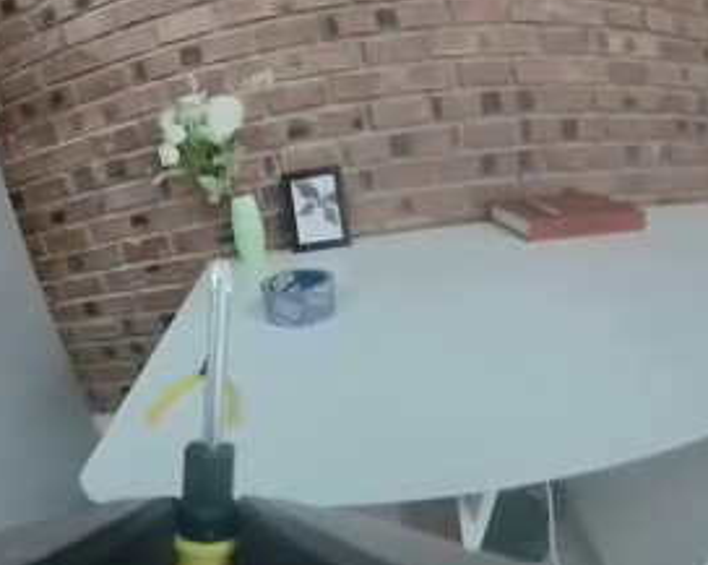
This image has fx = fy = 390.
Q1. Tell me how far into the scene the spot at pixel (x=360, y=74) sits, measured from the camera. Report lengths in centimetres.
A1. 71.3 centimetres

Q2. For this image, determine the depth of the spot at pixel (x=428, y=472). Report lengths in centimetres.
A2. 26.4 centimetres

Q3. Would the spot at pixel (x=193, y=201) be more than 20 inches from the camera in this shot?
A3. yes

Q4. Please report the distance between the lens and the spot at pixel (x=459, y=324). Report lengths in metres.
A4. 0.456 metres

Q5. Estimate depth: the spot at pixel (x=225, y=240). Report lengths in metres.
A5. 0.765 metres

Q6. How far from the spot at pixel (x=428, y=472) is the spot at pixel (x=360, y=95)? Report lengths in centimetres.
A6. 66.4 centimetres

